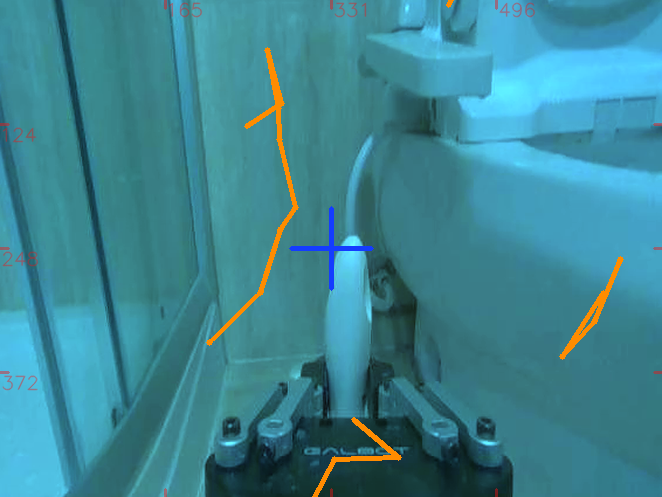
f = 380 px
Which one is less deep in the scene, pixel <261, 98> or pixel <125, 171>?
pixel <125, 171>
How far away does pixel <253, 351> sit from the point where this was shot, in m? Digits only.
0.826
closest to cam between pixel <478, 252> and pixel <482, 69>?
pixel <482, 69>
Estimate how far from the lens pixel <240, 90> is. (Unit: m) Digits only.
0.759
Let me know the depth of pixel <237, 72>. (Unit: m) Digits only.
0.753
